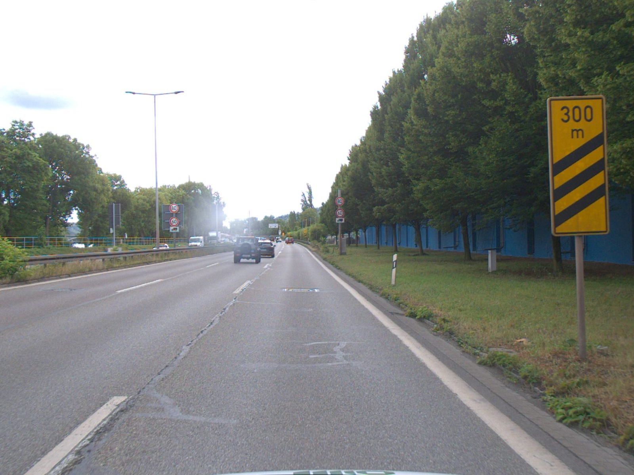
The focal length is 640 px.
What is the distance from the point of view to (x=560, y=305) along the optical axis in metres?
13.6

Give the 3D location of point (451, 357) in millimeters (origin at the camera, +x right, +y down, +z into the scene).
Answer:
(1826, 1545, 8689)

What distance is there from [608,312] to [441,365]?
202 inches

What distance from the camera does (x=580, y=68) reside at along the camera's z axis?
11180mm

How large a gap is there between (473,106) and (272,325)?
51.5 feet

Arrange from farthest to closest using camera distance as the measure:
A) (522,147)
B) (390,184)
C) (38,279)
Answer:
(390,184), (522,147), (38,279)

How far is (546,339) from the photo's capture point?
908 centimetres

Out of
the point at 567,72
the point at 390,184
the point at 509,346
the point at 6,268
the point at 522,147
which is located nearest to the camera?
the point at 509,346

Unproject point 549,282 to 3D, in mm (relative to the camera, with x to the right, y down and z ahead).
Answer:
(7317, 1344, 20190)

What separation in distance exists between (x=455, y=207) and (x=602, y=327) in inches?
536

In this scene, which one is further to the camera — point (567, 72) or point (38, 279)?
point (38, 279)

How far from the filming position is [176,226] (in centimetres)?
5304

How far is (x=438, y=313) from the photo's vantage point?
13341mm

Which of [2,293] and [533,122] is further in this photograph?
[533,122]

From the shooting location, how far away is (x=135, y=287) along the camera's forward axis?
19722mm

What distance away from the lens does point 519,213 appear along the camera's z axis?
73.4 feet

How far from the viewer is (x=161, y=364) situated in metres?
7.86

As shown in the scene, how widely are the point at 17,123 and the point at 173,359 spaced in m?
65.4

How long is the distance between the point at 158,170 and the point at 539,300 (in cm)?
3542

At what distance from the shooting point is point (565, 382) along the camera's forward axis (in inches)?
260

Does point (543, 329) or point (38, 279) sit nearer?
point (543, 329)

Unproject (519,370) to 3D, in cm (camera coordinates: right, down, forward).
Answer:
(242, 151, 769)

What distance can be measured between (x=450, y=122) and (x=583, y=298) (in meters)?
11.5
